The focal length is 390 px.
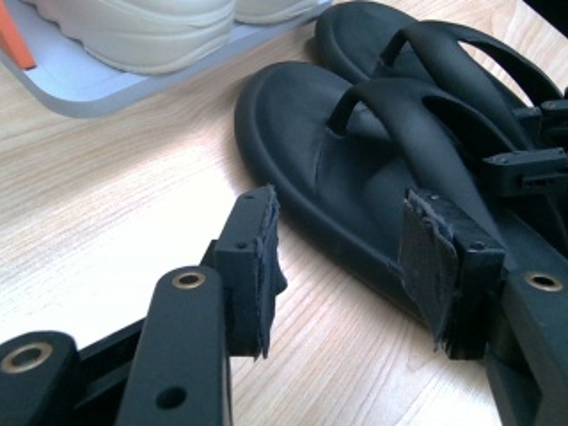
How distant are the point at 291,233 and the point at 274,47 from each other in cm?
14.7

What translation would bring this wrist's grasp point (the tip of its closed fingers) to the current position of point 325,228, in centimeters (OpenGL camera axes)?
(0.6, -0.6, -8.2)

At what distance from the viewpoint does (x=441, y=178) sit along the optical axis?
0.179 meters

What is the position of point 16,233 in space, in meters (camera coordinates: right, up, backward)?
(-0.112, -0.009, -0.167)

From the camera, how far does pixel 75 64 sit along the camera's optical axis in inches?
8.02

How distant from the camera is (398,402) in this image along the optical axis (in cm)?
18.1

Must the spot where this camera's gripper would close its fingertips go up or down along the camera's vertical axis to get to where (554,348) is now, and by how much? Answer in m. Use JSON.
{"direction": "down", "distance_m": 0.017}

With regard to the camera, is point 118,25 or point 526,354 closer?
point 526,354

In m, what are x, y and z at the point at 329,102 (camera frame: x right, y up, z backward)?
(0.028, 0.068, -0.236)

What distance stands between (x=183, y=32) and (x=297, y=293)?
0.142 metres

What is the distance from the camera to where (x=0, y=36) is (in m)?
0.183

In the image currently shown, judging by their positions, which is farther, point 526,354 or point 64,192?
point 64,192

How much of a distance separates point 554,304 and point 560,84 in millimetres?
439

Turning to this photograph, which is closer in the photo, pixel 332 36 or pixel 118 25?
pixel 118 25

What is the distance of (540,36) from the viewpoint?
17.04 inches

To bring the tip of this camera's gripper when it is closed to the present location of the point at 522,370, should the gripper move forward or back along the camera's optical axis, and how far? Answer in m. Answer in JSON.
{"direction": "back", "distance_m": 0.044}

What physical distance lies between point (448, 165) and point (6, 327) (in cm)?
19.7

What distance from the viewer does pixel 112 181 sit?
0.625 ft

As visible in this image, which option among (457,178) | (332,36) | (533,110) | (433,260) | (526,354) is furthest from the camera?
(332,36)

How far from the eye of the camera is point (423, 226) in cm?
9.1

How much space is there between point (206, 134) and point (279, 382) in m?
0.137

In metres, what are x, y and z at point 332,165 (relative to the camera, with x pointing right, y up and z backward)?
(0.028, 0.026, -0.215)

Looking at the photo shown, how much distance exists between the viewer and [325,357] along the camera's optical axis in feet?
0.593

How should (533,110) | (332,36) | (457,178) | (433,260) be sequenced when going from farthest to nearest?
(332,36)
(533,110)
(457,178)
(433,260)

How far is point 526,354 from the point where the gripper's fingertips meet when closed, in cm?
6.0

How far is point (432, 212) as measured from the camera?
89 millimetres

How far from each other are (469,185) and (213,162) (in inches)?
5.22
